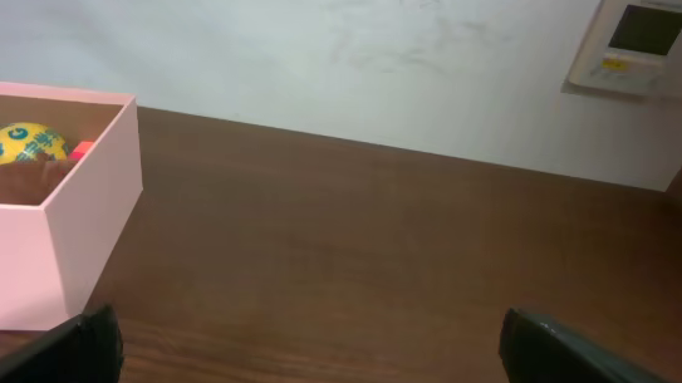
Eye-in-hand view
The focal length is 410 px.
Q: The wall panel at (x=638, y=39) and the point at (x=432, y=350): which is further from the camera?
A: wall panel at (x=638, y=39)
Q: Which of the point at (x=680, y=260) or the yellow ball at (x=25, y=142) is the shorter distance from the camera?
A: yellow ball at (x=25, y=142)
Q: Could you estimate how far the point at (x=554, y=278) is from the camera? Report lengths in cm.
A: 42.1
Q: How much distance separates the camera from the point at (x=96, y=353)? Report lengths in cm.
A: 8.2
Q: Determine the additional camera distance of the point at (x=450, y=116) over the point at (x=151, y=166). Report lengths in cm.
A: 15.6
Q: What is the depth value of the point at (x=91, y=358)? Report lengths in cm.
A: 8.0
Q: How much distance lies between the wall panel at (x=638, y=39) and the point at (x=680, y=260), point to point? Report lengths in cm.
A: 28.5
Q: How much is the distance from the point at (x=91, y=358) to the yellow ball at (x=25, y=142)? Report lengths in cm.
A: 33.3
